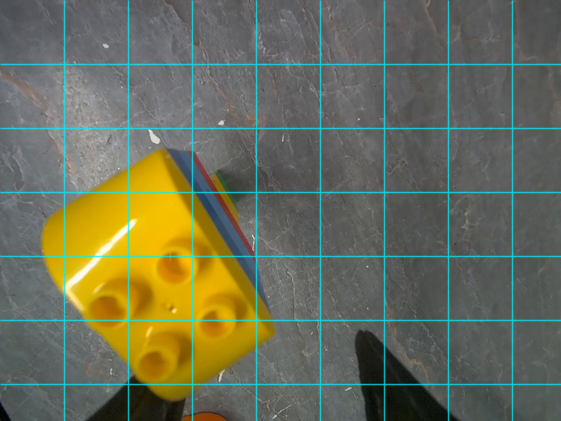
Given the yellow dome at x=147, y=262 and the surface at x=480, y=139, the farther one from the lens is the surface at x=480, y=139.
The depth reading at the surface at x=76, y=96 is 7 inches.
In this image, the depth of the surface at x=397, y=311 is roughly 11 inches.
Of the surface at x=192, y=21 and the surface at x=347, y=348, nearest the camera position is the surface at x=192, y=21.
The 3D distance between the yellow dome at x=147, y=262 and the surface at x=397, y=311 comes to 11 inches.
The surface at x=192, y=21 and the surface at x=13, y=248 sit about 8 inches from each other.
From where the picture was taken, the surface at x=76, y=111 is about 7 inches away.
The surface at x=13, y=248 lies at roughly 7 inches from the camera.
